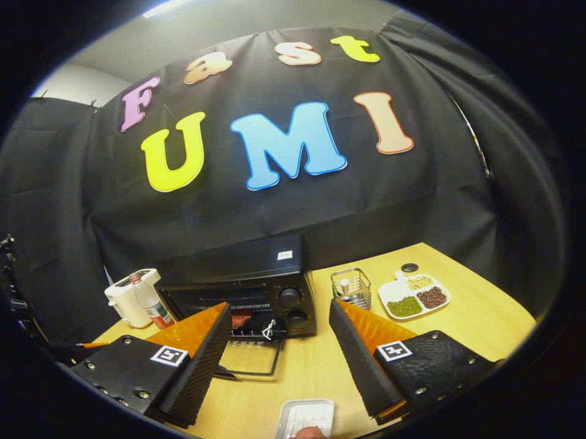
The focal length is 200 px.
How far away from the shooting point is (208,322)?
0.332 ft

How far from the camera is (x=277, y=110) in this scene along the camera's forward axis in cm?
58.6

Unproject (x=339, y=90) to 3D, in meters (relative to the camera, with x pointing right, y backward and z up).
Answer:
(0.184, -0.567, 0.540)

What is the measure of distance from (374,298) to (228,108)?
0.818 meters

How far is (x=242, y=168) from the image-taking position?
627 millimetres

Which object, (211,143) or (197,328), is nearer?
(197,328)

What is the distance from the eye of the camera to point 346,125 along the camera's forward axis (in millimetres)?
588

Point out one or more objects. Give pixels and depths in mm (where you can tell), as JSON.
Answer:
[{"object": "wire basket", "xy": [350, 287]}, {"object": "small white tray", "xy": [304, 418]}, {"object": "oven", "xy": [256, 287]}, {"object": "meat", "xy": [240, 319], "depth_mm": 388}]

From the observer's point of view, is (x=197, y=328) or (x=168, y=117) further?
(x=168, y=117)

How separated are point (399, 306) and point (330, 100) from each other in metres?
0.732

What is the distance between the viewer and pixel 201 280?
0.322 m

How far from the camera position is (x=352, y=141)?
59.6cm

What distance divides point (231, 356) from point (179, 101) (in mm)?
998

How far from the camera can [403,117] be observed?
0.568 m

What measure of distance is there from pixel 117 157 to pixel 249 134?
692mm

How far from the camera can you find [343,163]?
0.608 meters

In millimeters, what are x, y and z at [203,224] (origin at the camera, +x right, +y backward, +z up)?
(-323, -663, -19)

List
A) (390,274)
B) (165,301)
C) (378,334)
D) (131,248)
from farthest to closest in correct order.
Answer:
(131,248), (390,274), (165,301), (378,334)
